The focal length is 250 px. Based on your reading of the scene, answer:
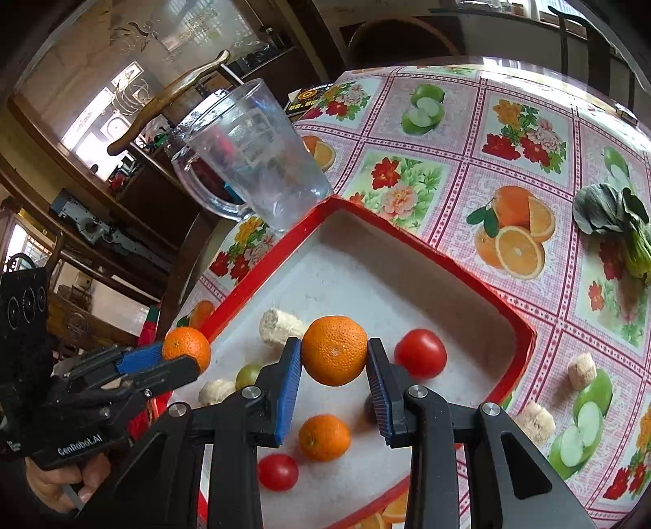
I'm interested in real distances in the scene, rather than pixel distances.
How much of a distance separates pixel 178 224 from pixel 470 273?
1230 mm

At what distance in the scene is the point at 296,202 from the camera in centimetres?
22.0

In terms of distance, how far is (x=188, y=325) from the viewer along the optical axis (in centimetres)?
26.8

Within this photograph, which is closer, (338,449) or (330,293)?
(338,449)

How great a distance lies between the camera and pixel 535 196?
162 mm

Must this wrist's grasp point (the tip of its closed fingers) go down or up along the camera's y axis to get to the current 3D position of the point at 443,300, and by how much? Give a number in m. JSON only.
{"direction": "up", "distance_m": 0.022}

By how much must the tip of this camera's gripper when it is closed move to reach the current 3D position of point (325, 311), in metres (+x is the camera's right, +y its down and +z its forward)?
(-0.007, -0.011, 0.075)

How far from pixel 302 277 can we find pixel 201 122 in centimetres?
17.4

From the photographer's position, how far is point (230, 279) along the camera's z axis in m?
0.271

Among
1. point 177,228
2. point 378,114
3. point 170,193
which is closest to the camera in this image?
point 378,114

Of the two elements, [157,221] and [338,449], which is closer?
[338,449]

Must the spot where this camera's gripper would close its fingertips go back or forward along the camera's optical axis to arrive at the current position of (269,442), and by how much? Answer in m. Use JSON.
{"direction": "back", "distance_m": 0.064}

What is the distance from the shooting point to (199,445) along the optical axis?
64 millimetres

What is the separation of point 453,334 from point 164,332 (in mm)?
374

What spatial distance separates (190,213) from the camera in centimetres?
102.6

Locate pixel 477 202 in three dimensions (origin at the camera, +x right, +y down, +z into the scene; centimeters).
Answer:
(13.0, -7.0, 18.9)

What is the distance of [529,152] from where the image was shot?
167mm

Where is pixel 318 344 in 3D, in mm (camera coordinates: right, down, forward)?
(-6, 30, 112)

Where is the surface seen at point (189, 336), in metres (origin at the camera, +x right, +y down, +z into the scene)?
(-0.094, 0.037, 0.142)

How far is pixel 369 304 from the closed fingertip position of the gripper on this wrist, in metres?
0.071

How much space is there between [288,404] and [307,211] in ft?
0.610

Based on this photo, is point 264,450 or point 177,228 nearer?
point 264,450

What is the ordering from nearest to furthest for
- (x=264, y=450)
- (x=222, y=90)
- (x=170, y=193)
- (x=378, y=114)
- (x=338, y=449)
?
1. (x=338, y=449)
2. (x=264, y=450)
3. (x=378, y=114)
4. (x=222, y=90)
5. (x=170, y=193)

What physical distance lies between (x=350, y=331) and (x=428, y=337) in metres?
0.056

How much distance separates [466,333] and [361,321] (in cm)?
8.0

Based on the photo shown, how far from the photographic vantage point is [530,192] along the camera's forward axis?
0.164m

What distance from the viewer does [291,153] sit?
18.6cm
